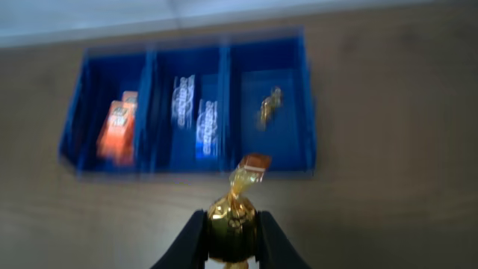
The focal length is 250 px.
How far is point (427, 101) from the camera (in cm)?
33.4
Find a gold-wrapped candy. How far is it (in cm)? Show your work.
Pixel: (231, 213)
Edges: (212, 206), (255, 213)
Apparent size = sqrt((255 - 212)^2 + (213 - 206)^2) = 44 px
True size ≈ 1.6 cm
Depth = focal length * true size / apparent size = 250 * 1.6 / 44 = 9.1 cm
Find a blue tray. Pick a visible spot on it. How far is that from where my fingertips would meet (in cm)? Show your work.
Where the fingertips would meet: pixel (238, 212), depth ≈ 9.9 cm
Blue tray: pixel (243, 63), depth ≈ 35.8 cm
Ahead = object depth - fingertip depth = 35.8 - 9.9 = 25.9 cm
Right of the fingertips ≈ 0.8 cm
Down from the fingertips ≈ -13.7 cm
Straight-line distance = sqrt(ahead^2 + right^2 + down^2) = sqrt(25.9^2 + 0.8^2 + (-13.7)^2) = 29.3 cm
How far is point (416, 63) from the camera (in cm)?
35.7
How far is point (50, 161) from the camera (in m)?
0.378
